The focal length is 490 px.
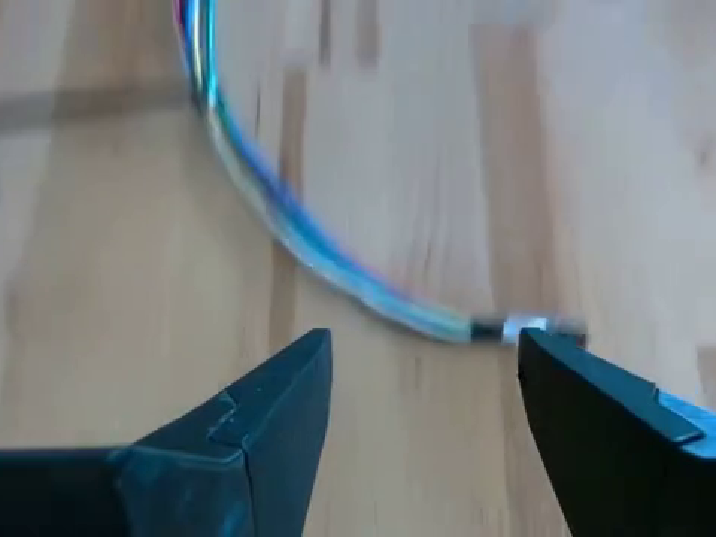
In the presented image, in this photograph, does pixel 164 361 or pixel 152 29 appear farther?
pixel 152 29

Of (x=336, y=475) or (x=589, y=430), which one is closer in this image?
(x=589, y=430)

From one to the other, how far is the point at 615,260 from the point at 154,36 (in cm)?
22.2

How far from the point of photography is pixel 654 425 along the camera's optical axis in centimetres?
6.0

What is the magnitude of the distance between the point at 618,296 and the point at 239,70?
189 mm

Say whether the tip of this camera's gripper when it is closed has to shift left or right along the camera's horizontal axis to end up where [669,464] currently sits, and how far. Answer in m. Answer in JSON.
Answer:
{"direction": "right", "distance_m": 0.022}

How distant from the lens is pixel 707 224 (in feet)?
0.69

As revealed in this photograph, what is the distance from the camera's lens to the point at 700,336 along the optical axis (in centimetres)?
19.6

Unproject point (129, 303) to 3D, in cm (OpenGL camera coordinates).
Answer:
(-8.4, -1.3, -18.1)

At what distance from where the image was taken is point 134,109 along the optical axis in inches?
7.95

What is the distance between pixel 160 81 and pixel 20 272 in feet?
0.31

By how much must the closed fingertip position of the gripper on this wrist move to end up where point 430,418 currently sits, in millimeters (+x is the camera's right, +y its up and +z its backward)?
(11, -37, -70)

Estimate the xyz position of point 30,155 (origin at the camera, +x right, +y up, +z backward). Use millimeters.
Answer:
(-127, 44, -193)

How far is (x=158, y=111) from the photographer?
20.3 centimetres

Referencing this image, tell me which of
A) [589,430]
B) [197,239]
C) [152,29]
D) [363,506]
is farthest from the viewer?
[152,29]

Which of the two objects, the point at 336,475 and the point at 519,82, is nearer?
the point at 336,475

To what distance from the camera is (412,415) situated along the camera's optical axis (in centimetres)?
17.8

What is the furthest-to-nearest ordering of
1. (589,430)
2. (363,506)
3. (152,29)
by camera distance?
(152,29), (363,506), (589,430)

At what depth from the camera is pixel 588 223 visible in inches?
8.08

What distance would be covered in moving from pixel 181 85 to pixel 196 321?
0.10 metres

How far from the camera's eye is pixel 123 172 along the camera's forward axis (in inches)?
7.65

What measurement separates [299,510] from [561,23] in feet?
0.82

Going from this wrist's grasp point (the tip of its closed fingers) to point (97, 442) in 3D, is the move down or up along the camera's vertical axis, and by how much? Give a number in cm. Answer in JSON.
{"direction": "down", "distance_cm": 4.1}

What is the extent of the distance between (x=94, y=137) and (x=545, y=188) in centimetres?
18.9

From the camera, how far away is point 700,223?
0.690 ft

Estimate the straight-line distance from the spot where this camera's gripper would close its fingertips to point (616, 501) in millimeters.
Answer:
49

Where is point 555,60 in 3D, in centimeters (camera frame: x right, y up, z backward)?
(9.6, 10.0, -22.7)
